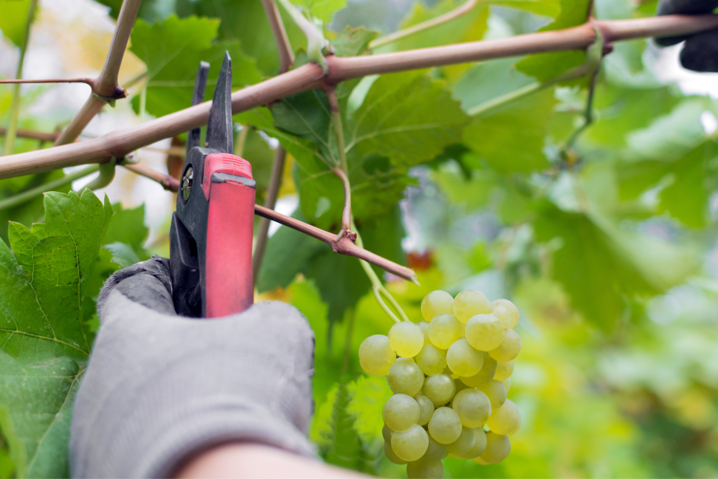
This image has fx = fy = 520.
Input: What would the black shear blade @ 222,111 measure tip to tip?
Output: Roughly 4.8 cm
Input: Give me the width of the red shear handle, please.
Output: Roughly 1.9 cm
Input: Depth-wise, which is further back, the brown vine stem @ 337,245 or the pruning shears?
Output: The brown vine stem
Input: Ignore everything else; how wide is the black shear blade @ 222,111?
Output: Roughly 1.1 cm
